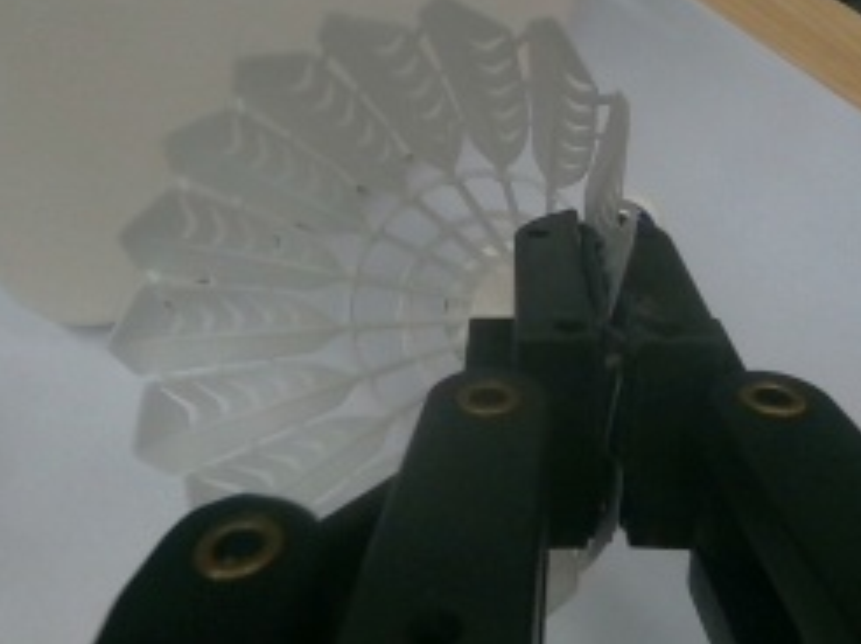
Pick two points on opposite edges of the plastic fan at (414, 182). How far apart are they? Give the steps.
Physical span ≈ 10.9 cm
Edge pixels: (142, 414), (571, 50)
Apparent span = √((571 − 142)² + (414 − 50)²) = 563 px
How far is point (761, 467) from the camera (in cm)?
6.3
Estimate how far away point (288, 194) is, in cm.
16.1
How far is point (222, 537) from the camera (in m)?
0.058
